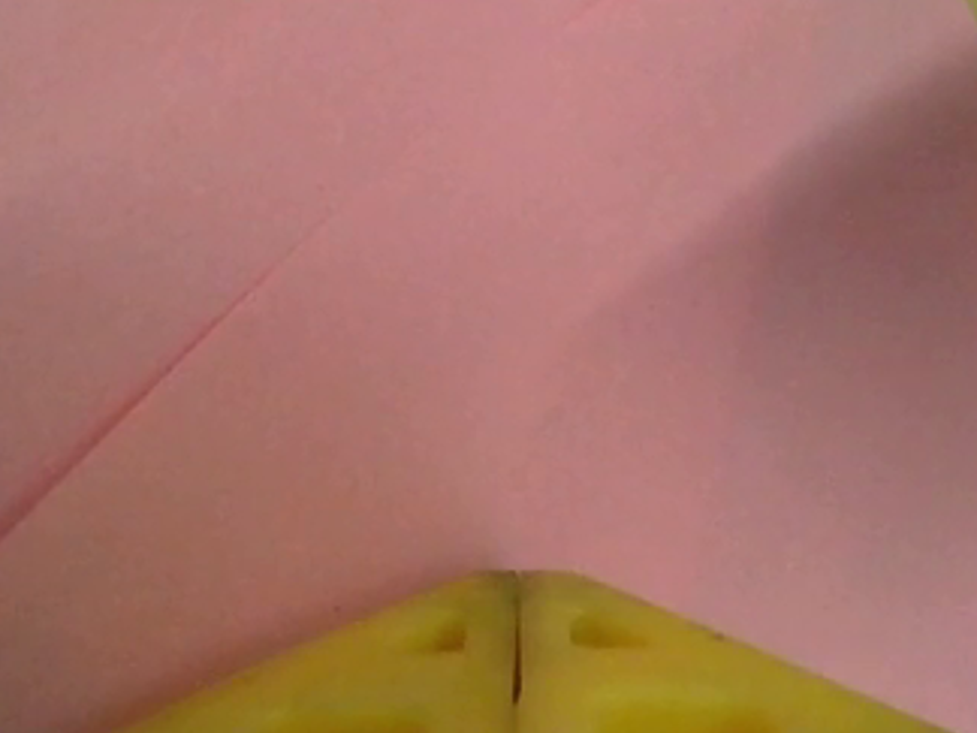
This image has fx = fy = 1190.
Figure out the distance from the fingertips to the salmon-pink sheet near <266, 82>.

48mm

